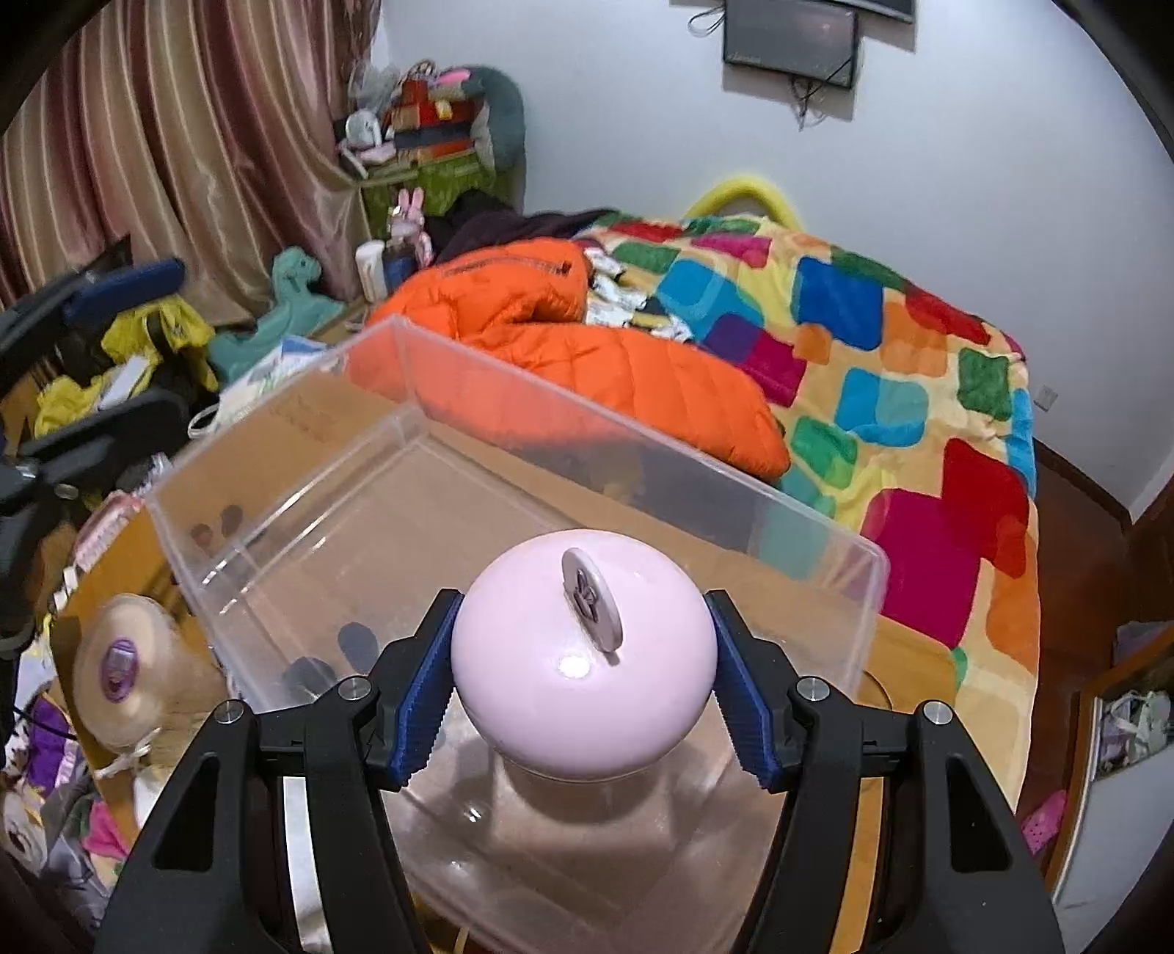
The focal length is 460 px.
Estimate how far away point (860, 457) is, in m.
0.451
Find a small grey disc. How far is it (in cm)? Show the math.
Location: (593, 599)
Opposite edges: (565, 551), (617, 649)
Size in the image = √((617 - 565)² + (649 - 551)²) = 111 px
Actual size ≈ 2.1 cm
Depth = focal length × actual size / size in the image = 460 × 2.1 / 111 = 8.7 cm
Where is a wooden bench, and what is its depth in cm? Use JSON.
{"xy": [910, 660], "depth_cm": 17.9}
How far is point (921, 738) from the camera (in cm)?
5.3
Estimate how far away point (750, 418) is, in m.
0.368
